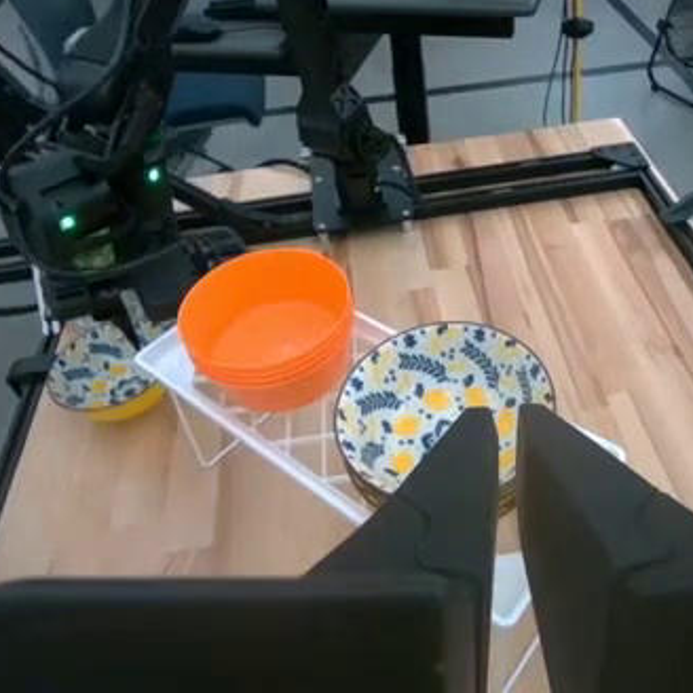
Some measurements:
Lateral offset, tool tip to the top patterned bowl at 444,368?
left 0.4 in
what's the forward distance to the top patterned bowl at 444,368 from the fingertips along the gripper's pointing direction
(A) 20.6 in (B) 11.7 in
B
